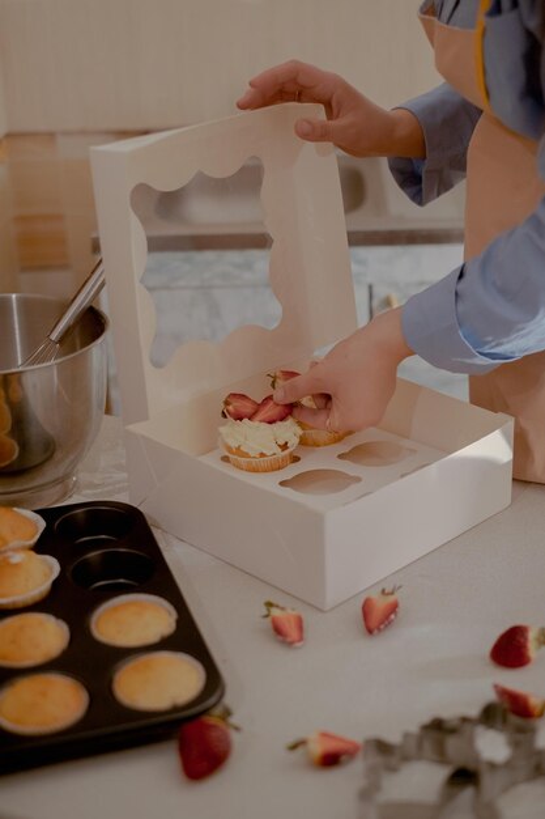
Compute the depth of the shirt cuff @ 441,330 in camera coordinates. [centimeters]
Approximately 132.7cm.
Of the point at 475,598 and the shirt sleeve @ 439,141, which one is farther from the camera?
That would be the shirt sleeve @ 439,141.
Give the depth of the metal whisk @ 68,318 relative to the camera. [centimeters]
Looks like 149.6cm.
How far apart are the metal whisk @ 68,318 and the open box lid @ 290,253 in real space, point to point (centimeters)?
My estimate is 20.3cm.
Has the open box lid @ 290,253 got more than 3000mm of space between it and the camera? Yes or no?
no
